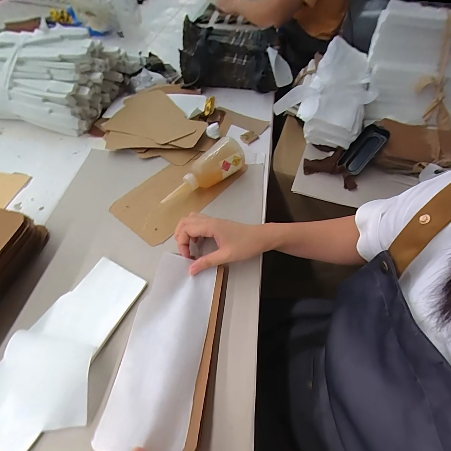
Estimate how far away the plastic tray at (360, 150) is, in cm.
53.0
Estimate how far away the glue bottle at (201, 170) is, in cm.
46.6
